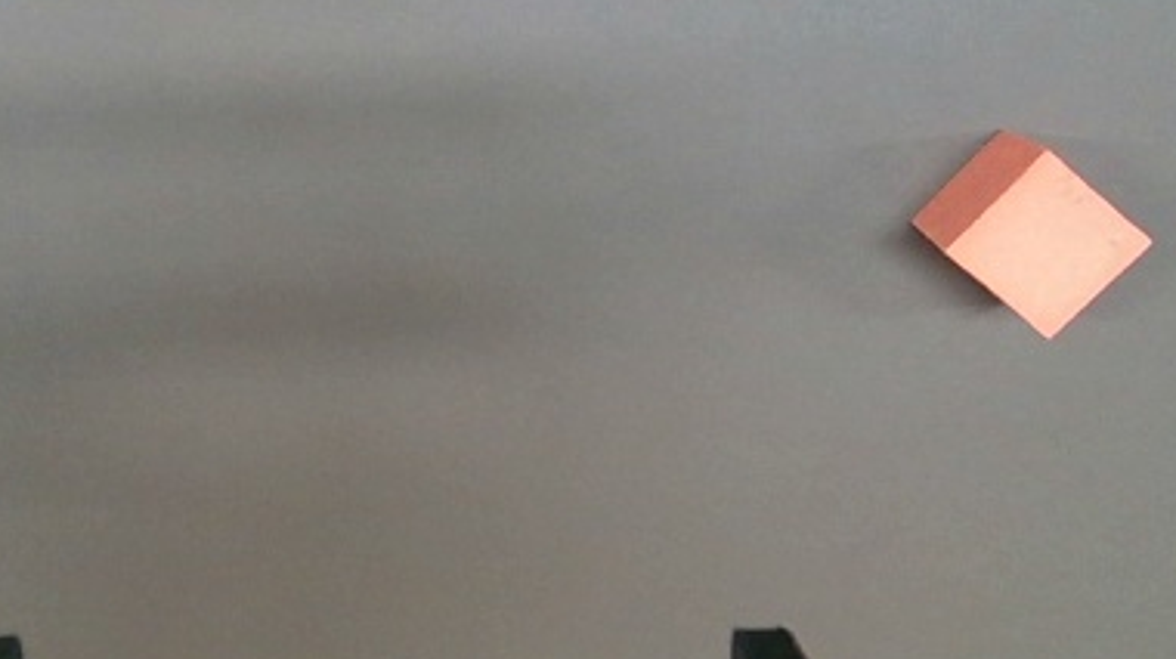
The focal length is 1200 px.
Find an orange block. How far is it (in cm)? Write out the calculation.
Position in the image: (1016, 221)
Endpoints: (963, 171), (1100, 292)
Span in pixels = √((1100 − 963)² + (292 − 171)²) = 183 px
Physical span ≈ 7.6 cm
Depth = focal length × physical span / span in pixels = 1200 × 7.6 / 183 = 49.8 cm
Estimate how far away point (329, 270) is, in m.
0.599
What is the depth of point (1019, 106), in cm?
54.8
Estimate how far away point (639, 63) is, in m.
0.562
